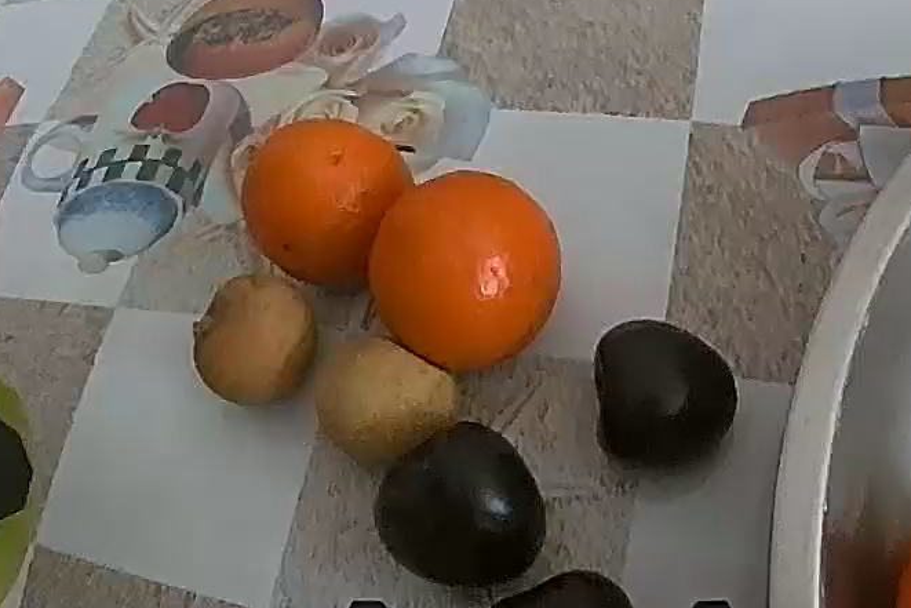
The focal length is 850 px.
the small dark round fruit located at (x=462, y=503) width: 0.027 m
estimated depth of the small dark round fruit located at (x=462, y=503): 0.135 m
